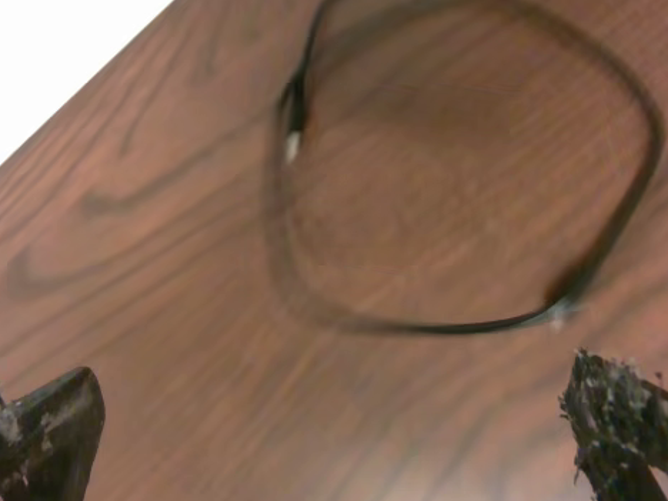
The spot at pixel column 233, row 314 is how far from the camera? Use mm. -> 272 mm
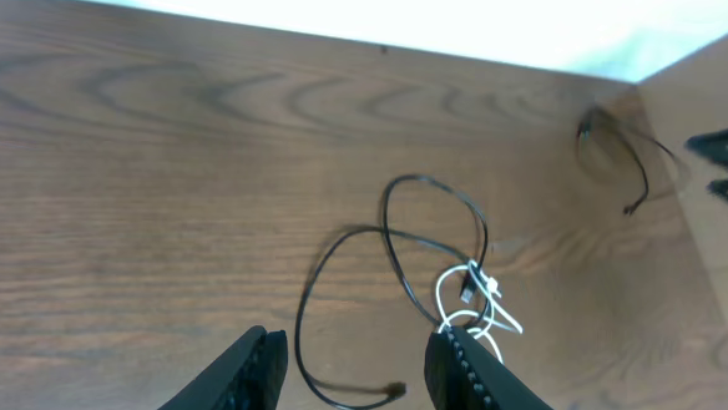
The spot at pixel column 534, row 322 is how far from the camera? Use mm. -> 556 mm
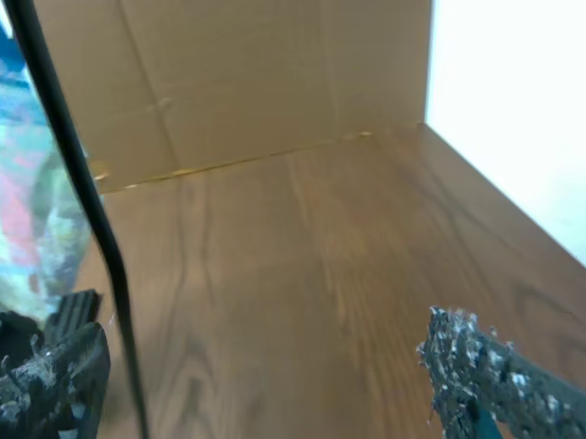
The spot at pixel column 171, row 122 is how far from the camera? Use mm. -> 884 mm
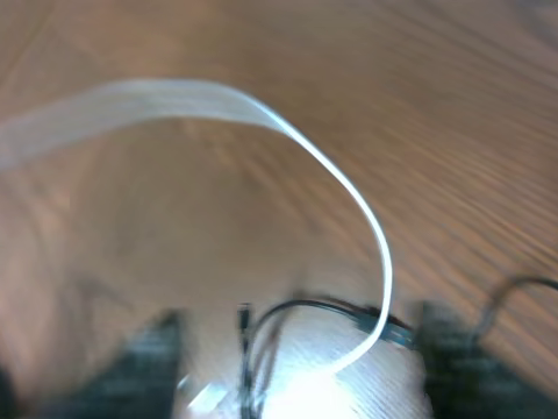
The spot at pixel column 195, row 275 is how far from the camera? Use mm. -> 376 mm
